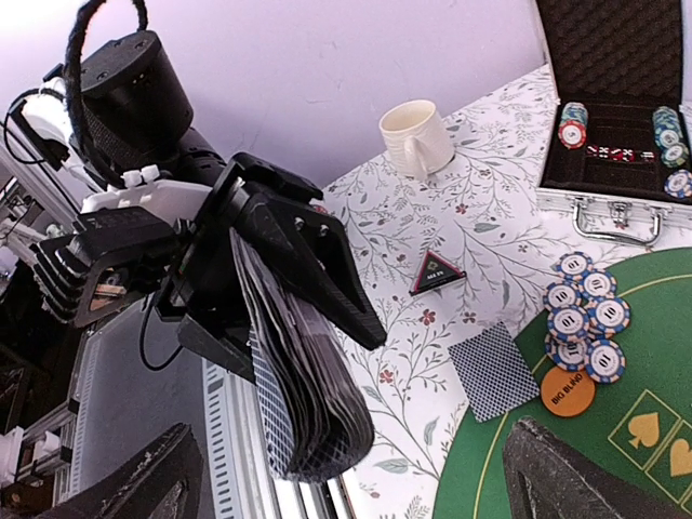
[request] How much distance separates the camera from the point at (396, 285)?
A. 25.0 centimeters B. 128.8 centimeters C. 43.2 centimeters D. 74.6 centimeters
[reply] C
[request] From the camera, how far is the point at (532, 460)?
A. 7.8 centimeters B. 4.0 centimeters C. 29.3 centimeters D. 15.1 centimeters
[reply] A
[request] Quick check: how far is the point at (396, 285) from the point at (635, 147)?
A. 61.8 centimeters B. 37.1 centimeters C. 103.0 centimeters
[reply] B
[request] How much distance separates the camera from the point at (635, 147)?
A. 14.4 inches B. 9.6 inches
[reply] A
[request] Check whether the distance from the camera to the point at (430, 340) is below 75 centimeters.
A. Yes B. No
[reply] A
